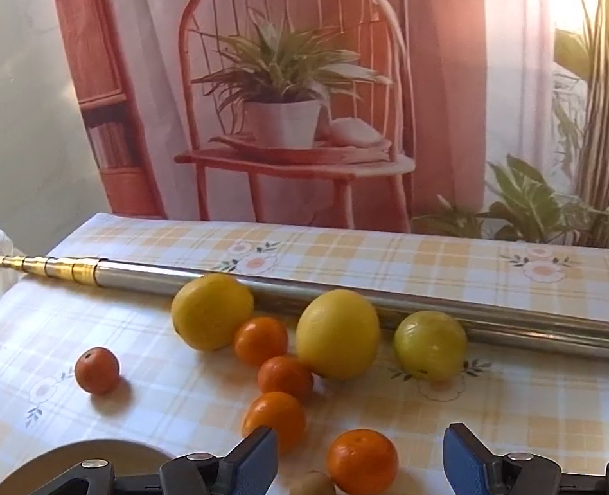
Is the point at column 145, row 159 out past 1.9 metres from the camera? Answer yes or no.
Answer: No
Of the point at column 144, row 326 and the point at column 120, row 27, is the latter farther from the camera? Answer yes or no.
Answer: Yes
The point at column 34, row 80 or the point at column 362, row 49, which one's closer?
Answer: The point at column 362, row 49
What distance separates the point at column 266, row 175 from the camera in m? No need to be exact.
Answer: 0.86 metres
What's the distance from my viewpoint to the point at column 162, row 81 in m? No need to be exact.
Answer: 0.84 metres
